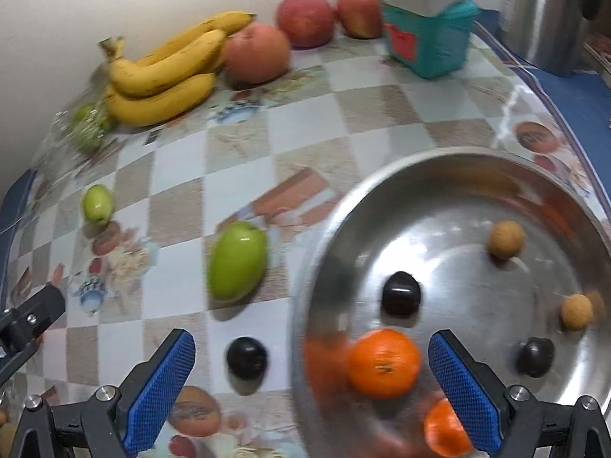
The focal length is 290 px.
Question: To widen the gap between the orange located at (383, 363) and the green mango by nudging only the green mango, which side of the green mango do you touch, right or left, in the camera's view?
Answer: right

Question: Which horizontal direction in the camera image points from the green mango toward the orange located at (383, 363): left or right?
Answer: right

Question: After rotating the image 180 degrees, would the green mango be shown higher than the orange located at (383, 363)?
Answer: no

